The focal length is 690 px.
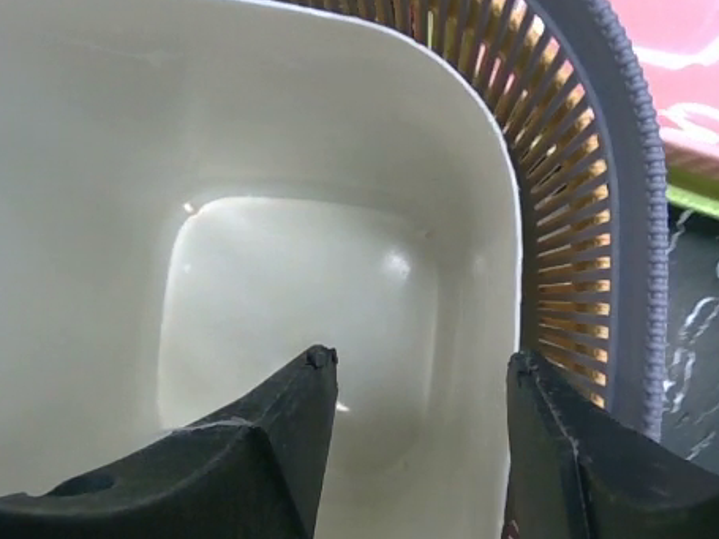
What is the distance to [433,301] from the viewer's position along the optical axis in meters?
0.422

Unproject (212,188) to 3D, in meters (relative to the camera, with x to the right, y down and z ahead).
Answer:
(-0.085, -0.048, 0.423)

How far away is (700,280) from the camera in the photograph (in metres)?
0.455

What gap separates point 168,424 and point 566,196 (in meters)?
0.347

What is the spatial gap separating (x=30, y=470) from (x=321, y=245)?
0.194 metres

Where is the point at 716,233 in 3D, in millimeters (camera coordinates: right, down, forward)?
(252, -26, 455)

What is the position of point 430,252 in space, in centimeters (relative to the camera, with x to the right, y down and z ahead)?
(4.5, -1.1, 42.2)

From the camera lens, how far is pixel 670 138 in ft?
1.138

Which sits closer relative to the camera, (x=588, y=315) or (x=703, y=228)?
(x=588, y=315)

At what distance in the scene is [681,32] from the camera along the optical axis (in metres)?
0.412

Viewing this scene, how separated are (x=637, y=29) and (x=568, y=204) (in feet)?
1.055

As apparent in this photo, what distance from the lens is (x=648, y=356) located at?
0.134 metres

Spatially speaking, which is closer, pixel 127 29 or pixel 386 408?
pixel 127 29

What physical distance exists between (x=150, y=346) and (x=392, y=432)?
0.155 meters

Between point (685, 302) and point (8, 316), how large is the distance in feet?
1.321

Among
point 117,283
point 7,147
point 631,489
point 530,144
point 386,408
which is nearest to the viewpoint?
point 631,489

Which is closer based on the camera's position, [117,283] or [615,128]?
[615,128]

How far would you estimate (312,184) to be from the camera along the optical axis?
41.2cm

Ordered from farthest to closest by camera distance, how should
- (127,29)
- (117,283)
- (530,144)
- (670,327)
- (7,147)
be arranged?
(670,327) → (117,283) → (7,147) → (127,29) → (530,144)

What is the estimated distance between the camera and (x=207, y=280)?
1.436 ft

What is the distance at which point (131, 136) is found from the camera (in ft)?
0.997

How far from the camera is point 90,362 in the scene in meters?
0.375

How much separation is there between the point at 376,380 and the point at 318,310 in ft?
0.186
